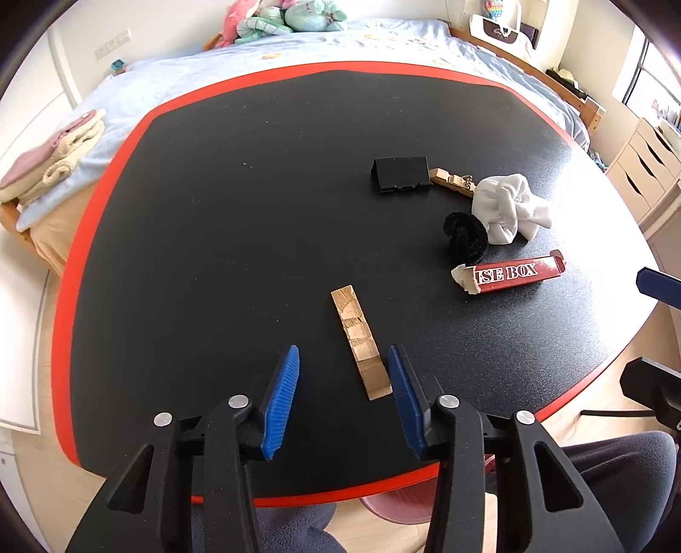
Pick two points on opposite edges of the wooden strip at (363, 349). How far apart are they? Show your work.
Actual size: about 6.0 cm
Endpoints: (340, 288), (382, 397)
Size in the image = sqrt((382 - 340)^2 + (397 - 288)^2) = 117 px
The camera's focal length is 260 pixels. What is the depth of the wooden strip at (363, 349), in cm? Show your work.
Depth = focal length * actual size / size in the image = 260 * 6.0 / 117 = 13.3 cm
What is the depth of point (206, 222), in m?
0.161
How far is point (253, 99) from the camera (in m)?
0.247
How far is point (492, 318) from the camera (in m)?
0.134
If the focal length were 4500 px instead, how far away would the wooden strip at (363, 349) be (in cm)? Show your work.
Depth = focal length * actual size / size in the image = 4500 * 6.0 / 117 = 230.8 cm
